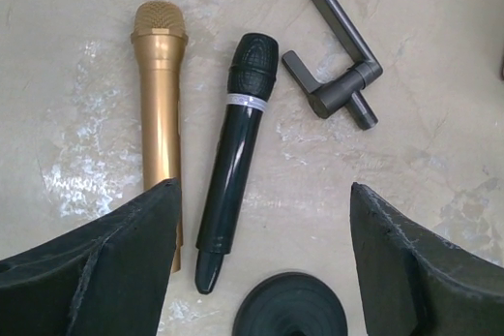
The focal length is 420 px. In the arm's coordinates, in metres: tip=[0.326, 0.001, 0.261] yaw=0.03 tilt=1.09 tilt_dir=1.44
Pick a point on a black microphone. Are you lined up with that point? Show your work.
Black microphone: pixel (252, 79)
Where the gripper would land if it went straight down: (198, 206)
Offset right in the image: about 0.038 m
Offset up in the image: about 0.111 m
Image right, in the arm's axes = (cos(yaw), sin(yaw)) = (cos(0.03), sin(0.03)) = (1.000, 0.030)
Image up, in the arm's axes = (-sin(yaw), cos(yaw)) = (-0.030, 1.000)
Move = offset right * image right + offset up * image up = 0.038 * (1.000, 0.030) + 0.111 * (-0.030, 1.000) = (0.035, 0.112) m
New position = tip + move = (0.326, 0.001) + (0.035, 0.112) = (0.361, 0.113) m
Length of the move = sqrt(0.035^2 + 0.112^2) = 0.117 m
Lined up (within 0.02 m)? 0.117 >= 0.02, so no
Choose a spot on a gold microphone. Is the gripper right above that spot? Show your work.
Gold microphone: pixel (157, 37)
Where the gripper would land if it went straight down: (198, 206)
Offset right in the image: about -0.046 m
Offset up in the image: about 0.138 m
Image right, in the arm's axes = (cos(yaw), sin(yaw)) = (cos(0.03), sin(0.03)) = (1.000, 0.030)
Image up, in the arm's axes = (-sin(yaw), cos(yaw)) = (-0.030, 1.000)
Move = offset right * image right + offset up * image up = -0.046 * (1.000, 0.030) + 0.138 * (-0.030, 1.000) = (-0.050, 0.137) m
New position = tip + move = (0.326, 0.001) + (-0.050, 0.137) = (0.276, 0.138) m
Length of the move = sqrt((-0.050)^2 + 0.137^2) = 0.146 m
Lined up (within 0.02 m)? 0.146 >= 0.02, so no
